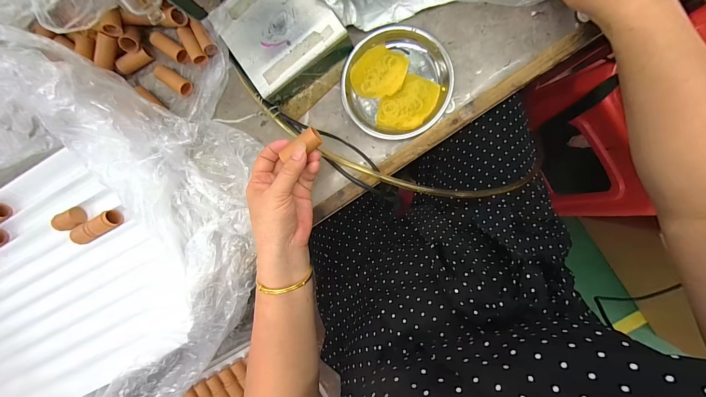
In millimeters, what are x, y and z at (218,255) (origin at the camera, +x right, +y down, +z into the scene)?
(-160, 68, 359)

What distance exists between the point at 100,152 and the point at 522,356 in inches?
17.64

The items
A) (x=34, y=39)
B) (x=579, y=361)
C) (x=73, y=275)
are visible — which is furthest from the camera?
(x=73, y=275)

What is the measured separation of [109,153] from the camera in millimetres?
347

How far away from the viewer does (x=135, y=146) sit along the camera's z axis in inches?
13.64

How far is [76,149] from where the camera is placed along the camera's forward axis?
13.47 inches

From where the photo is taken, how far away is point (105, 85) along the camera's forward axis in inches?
12.87

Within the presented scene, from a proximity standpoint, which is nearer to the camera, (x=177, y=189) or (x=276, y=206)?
(x=276, y=206)

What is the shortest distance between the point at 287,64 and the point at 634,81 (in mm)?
346

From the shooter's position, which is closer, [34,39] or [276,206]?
[276,206]

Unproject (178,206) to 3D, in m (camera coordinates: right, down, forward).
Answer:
(-0.222, 0.010, 0.384)

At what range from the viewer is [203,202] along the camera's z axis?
0.391 metres

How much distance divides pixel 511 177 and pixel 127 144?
497 millimetres

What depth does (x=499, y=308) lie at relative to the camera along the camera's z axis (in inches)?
10.61

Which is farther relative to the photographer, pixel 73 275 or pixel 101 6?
pixel 73 275

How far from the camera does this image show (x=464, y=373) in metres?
0.186

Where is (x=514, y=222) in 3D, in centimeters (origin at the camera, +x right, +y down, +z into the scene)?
(21.8, 3.3, 40.8)

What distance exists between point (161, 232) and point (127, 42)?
0.249 m

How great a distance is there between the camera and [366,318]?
34.8 centimetres

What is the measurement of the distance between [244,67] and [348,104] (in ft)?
0.425

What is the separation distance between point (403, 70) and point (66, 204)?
56.4 cm

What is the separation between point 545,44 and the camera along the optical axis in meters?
0.352

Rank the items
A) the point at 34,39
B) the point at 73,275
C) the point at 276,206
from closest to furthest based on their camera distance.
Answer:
the point at 276,206 → the point at 34,39 → the point at 73,275
